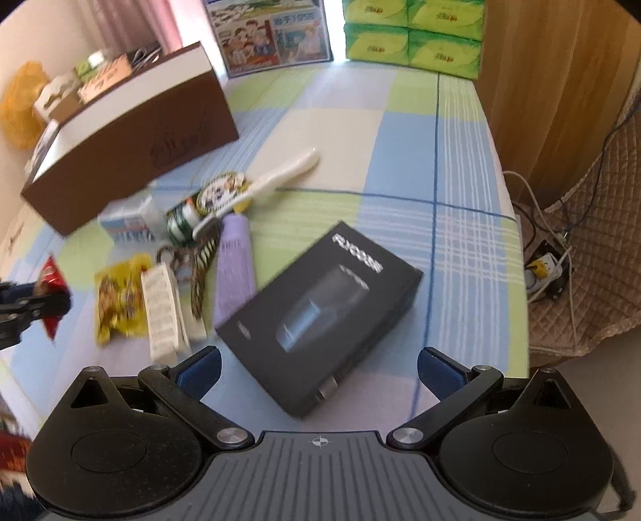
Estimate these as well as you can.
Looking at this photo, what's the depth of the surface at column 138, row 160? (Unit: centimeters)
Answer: About 33 centimeters.
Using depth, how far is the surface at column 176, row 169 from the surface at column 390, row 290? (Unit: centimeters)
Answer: About 35 centimeters.
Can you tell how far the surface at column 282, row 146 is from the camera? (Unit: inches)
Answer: About 14 inches.
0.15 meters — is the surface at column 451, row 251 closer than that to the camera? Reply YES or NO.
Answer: NO.
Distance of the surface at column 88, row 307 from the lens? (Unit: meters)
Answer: About 0.28 meters.
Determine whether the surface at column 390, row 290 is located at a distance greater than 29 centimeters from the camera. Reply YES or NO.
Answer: NO.
